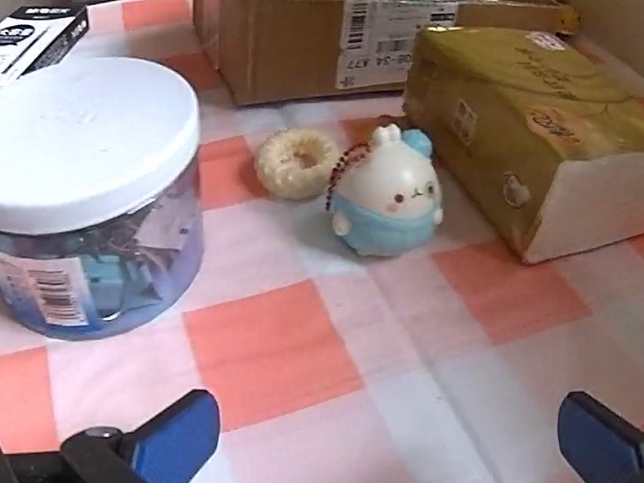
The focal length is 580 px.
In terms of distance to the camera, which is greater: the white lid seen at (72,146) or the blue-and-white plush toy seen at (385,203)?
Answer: blue-and-white plush toy
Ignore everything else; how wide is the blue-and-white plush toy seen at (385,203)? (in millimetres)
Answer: 46
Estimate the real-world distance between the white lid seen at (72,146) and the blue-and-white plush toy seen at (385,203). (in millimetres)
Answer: 120
